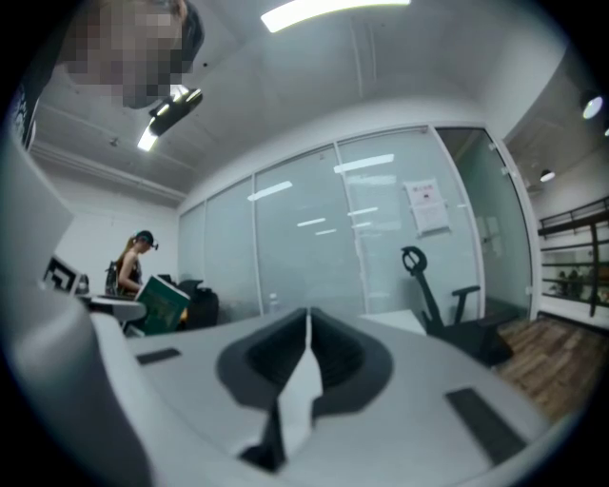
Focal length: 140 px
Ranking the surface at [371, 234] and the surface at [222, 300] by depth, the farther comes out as the surface at [222, 300].
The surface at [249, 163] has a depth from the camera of 1.80 meters.
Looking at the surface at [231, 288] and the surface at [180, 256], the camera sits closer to the surface at [231, 288].
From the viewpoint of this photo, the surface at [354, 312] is 1.13 meters away.
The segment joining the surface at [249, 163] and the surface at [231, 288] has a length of 1.74 meters.
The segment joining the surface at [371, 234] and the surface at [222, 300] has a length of 2.00 meters.
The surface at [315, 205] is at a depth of 1.37 meters.
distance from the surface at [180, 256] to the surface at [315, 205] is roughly 2.84 meters
